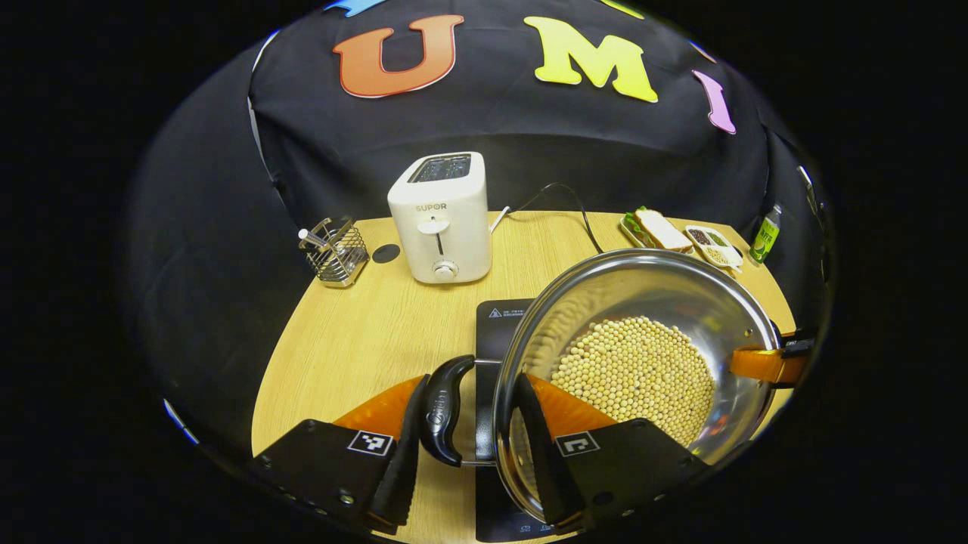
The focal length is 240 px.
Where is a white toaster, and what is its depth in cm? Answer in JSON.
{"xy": [439, 193], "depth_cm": 23.9}
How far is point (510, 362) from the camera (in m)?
0.124
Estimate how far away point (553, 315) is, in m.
0.158
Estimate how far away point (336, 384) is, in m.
0.220
